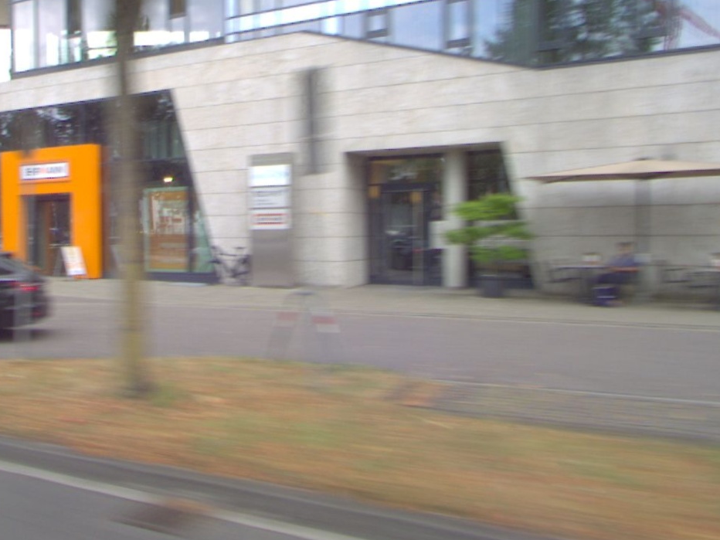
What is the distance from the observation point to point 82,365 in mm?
8554

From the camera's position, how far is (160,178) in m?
36.0

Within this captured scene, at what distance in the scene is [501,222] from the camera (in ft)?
65.6

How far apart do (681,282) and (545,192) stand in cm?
323

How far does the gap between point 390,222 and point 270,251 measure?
4916 millimetres

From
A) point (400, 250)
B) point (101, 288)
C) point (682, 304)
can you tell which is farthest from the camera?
point (400, 250)

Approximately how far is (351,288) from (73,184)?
31.0 ft

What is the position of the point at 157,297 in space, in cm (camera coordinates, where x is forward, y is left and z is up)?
(1817, 496, -65)

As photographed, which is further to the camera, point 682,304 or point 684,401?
point 682,304

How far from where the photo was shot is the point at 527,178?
1599cm

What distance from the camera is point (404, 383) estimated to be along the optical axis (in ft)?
27.4

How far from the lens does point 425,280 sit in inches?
930

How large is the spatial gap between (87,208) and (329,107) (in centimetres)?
1761

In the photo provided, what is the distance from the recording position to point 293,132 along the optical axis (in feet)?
66.2

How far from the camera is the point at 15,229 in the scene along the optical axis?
77.6 ft

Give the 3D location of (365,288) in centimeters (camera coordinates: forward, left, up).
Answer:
(2020, -8, -46)

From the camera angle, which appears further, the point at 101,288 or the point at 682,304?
the point at 101,288

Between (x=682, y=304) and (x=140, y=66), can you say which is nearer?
(x=140, y=66)

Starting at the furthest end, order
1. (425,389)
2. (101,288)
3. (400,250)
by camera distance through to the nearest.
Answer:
(400,250) → (101,288) → (425,389)

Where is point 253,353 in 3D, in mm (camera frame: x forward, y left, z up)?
(10889, 1547, -1155)

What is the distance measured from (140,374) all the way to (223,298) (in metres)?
11.5

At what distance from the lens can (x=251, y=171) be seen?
19.9 meters

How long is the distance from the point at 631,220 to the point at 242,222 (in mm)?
9526
